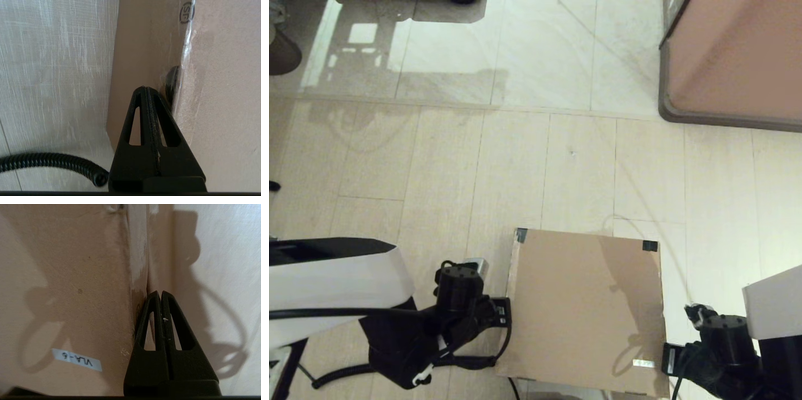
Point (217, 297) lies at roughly 0.253 meters from the camera.
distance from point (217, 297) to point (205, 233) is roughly 0.100 meters
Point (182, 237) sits 0.214 meters from the camera.
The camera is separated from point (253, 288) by 0.222 meters.
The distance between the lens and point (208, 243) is 0.208 meters.
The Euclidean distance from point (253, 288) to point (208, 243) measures 0.090 meters.
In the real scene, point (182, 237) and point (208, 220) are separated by 0.035 meters, point to point.
